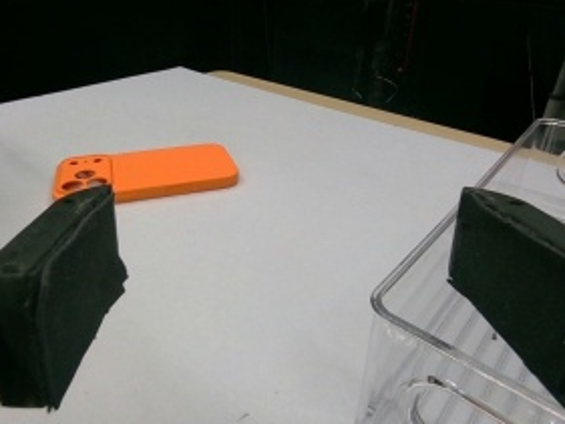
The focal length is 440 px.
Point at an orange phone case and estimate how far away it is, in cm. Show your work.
Location: (165, 171)
Endpoints: (56, 183), (234, 166)
Size in the image = √((234 − 56)² + (183 − 166)²) = 179 px
True size ≈ 14.7 cm
Depth = focal length × true size ÷ size in the image = 440 × 14.7 ÷ 179 = 36.1 cm
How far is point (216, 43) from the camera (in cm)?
146.9
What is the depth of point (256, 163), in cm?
41.3
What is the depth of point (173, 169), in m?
0.375
